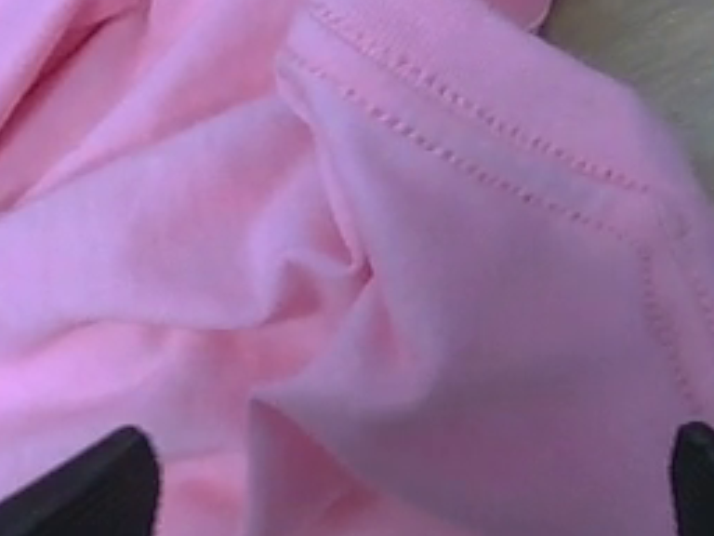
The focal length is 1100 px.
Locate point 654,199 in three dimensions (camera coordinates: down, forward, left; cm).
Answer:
(-1.0, 16.2, -4.5)

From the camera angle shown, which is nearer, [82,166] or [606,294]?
[606,294]

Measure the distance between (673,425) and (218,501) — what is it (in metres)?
0.075

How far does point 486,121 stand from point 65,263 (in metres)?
0.072

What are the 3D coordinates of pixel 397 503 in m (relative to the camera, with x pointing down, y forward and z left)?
(0.039, 0.179, -0.007)

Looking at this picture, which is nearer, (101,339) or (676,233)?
(676,233)

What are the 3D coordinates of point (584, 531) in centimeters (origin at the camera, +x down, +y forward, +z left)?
(4.2, 17.0, -3.6)

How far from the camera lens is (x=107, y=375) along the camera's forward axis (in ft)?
0.606

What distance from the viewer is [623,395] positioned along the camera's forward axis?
0.167 m

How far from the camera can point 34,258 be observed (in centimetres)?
18.4

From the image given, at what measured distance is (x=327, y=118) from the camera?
6.71 inches

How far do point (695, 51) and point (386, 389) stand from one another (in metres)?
0.080

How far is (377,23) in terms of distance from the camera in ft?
0.564

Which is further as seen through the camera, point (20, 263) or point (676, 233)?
point (20, 263)

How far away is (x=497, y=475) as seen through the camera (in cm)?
17.0

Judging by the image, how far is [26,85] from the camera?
7.71 inches

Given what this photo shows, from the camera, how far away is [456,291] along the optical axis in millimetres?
165

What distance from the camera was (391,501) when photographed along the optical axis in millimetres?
179

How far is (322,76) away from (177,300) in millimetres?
42
